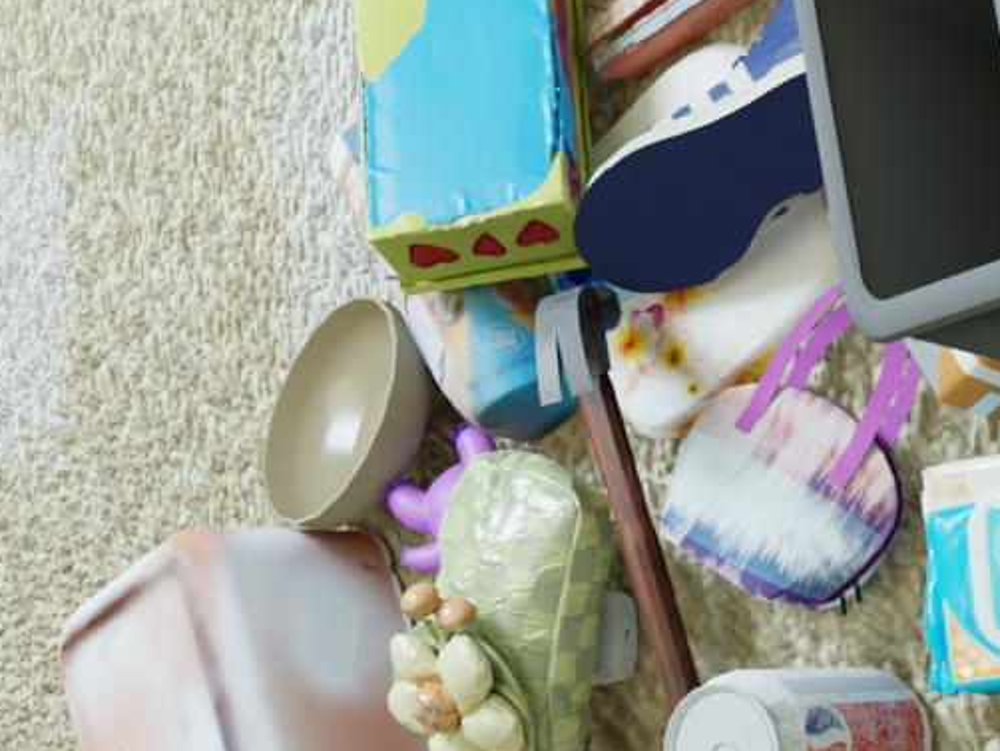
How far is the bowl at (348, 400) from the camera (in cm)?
115.0
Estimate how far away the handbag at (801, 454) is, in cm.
95.1
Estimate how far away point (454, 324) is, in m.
1.069
